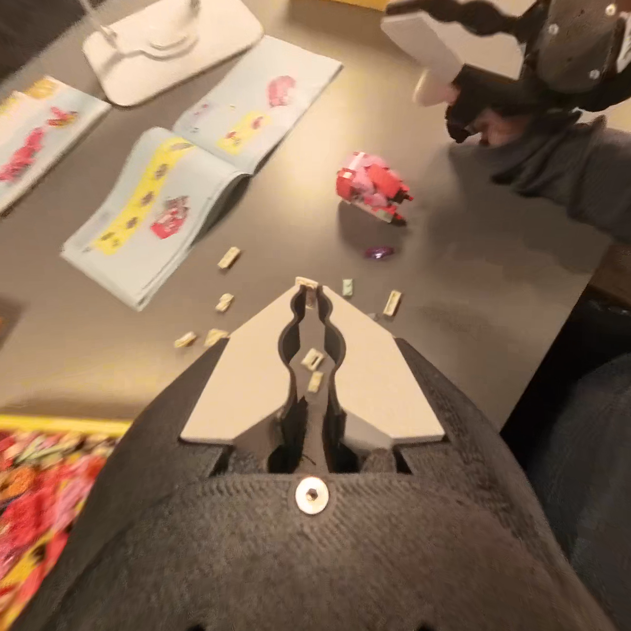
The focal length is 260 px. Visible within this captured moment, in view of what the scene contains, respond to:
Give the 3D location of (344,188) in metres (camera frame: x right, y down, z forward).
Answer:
(0.028, -0.122, 0.255)

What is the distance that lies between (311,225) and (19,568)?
0.389m

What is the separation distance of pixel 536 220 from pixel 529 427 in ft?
0.700

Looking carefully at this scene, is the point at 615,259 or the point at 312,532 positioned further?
the point at 615,259

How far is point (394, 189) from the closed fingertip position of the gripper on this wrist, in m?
0.152

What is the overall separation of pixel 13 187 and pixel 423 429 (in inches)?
19.67

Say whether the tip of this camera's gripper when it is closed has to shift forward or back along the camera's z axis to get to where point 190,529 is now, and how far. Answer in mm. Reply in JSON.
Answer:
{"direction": "back", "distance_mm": 107}

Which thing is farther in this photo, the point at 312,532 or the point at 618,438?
the point at 618,438

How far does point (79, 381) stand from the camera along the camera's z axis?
25.6cm

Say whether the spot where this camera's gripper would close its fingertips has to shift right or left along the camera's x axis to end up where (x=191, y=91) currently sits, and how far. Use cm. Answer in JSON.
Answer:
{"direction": "left", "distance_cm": 16.3}

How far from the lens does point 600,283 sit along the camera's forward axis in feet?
2.532

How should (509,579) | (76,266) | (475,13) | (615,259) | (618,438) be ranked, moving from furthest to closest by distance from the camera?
(615,259) → (76,266) → (618,438) → (475,13) → (509,579)

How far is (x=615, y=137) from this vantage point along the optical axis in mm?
217

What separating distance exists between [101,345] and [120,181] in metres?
0.190

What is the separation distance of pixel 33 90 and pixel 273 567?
0.608m

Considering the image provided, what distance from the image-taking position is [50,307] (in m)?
0.279

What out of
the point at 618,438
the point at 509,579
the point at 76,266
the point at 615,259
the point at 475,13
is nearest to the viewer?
the point at 509,579

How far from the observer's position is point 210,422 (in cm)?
6.7

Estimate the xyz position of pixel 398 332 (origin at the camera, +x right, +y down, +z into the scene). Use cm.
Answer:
(7.8, 1.6, 24.8)

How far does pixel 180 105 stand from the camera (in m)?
0.341

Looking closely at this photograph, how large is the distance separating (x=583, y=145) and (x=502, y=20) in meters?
0.119

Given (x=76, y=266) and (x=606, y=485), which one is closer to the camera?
(x=606, y=485)

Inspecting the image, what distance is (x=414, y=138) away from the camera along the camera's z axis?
0.990 ft

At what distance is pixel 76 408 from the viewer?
250mm

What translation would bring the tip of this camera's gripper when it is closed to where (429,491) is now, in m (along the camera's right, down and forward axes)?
(0.022, 0.049, -0.101)

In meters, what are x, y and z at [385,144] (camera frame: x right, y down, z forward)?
(0.081, -0.196, 0.303)

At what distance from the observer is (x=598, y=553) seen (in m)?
0.172
